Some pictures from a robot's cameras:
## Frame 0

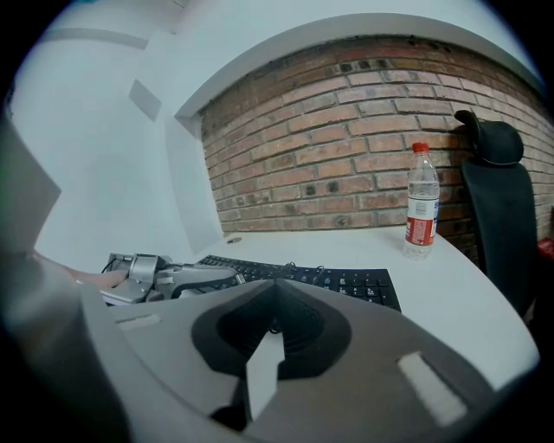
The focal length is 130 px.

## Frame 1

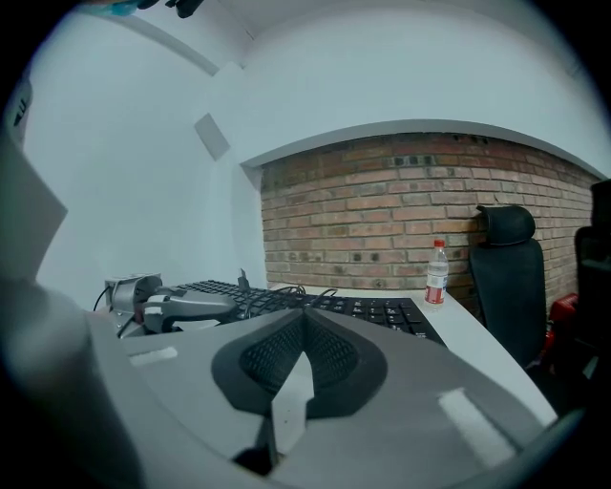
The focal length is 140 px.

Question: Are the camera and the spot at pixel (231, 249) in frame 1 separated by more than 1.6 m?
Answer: no

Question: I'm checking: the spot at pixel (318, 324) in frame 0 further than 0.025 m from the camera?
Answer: yes

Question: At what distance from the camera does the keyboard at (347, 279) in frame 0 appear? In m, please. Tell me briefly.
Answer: 0.195 m, roughly.

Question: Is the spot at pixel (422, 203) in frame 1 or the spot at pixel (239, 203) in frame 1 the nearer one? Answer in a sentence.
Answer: Pretty sure it's the spot at pixel (422, 203) in frame 1.

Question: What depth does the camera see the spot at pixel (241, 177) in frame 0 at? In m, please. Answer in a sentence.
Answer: That's 0.579 m.

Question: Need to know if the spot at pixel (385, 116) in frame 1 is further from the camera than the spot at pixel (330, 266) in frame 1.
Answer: no

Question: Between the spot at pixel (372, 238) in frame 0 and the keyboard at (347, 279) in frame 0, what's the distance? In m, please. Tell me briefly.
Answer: approx 0.224 m

